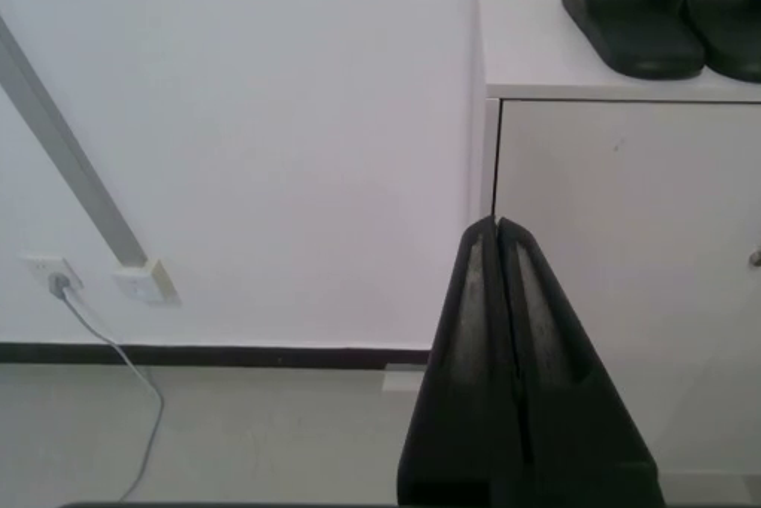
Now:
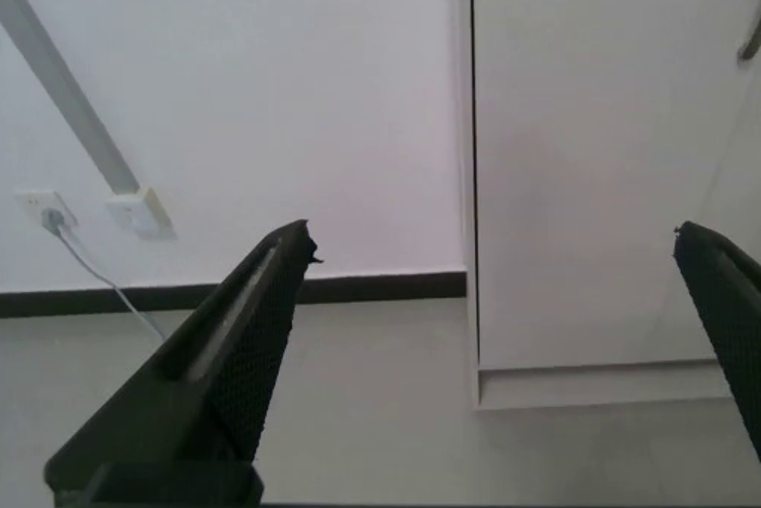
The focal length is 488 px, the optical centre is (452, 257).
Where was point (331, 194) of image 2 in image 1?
[337, 277]
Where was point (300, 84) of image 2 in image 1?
[313, 182]
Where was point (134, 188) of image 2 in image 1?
[142, 261]
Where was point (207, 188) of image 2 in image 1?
[214, 265]
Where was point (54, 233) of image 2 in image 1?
[59, 296]
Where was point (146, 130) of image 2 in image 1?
[157, 212]
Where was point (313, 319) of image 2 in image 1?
[310, 386]
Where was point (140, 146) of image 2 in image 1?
[150, 226]
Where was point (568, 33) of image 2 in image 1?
[586, 237]
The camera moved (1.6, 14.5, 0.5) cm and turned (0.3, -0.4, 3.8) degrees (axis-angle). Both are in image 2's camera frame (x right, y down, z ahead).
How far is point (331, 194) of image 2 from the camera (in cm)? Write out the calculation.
Same point in image 1: (337, 277)
Lens distortion: small
Without the rotation = (337, 277) rotated by (-0.3, 0.4, -3.8) degrees = (342, 287)
Shift in y = 287 − 194 = 93 px
Pixels from centre = 287 − 257 = 30 px
Depth = (focal length × move down − pixels from centre × move ahead) / shift = (488 × 14.5 − 30 × 0.5) / 93 = (7076 − 15) / 93 = 7061 / 93 = 75.9 cm
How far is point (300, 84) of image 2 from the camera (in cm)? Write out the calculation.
Same point in image 1: (313, 182)
Lens distortion: small
Without the rotation = (313, 182) rotated by (-0.3, 0.4, -3.8) degrees = (312, 194)
Shift in y = 194 − 84 = 110 px
Pixels from centre = 194 − 257 = -63 px
Depth = (focal length × move down − pixels from centre × move ahead) / shift = (488 × 14.5 − (-63) × 0.5) / 110 = (7076 − (-31.5)) / 110 = 7107.5 / 110 = 64.6 cm
